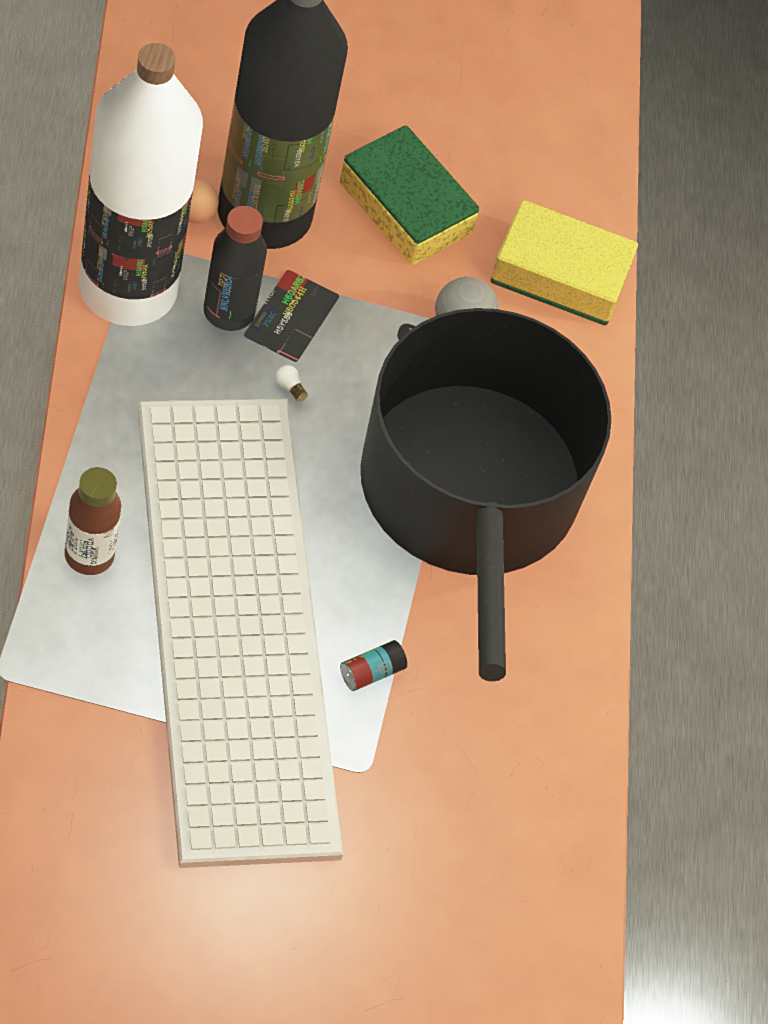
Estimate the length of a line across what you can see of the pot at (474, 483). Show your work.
True size ≈ 19.2 cm
Opposite edges: (366, 435), (570, 526)
Apparent size = √((570 - 366)² + (526 - 435)²) = 223 px
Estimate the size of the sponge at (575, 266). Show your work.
True size ≈ 11.3 cm
Opposite edges: (504, 240), (622, 284)
Apparent size = √((622 - 504)² + (284 - 240)²) = 126 px
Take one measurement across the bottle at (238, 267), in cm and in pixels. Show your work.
True size ≈ 4.6 cm
Opposite edges: (210, 263), (262, 272)
Apparent size = √((262 - 210)² + (272 - 263)²) = 53 px
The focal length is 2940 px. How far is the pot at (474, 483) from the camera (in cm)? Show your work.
Depth = focal length · true size / apparent size = 2940 · 19.2 / 223 = 253.1 cm
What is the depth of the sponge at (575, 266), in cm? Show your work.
Depth = focal length · true size / apparent size = 2940 · 11.3 / 126 = 263.7 cm
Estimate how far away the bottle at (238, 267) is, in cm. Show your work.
Depth = focal length · true size / apparent size = 2940 · 4.6 / 53 = 255.2 cm
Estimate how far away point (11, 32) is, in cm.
365.4
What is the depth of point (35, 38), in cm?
365.4
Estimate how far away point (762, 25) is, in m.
3.845
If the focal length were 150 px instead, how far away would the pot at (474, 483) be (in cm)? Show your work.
Depth = focal length · true size / apparent size = 150 · 19.2 / 223 = 12.9 cm
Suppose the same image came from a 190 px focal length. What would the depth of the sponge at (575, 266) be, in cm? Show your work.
Depth = focal length · true size / apparent size = 190 · 11.3 / 126 = 17.0 cm
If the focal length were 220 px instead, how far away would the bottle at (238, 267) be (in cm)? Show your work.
Depth = focal length · true size / apparent size = 220 · 4.6 / 53 = 19.1 cm
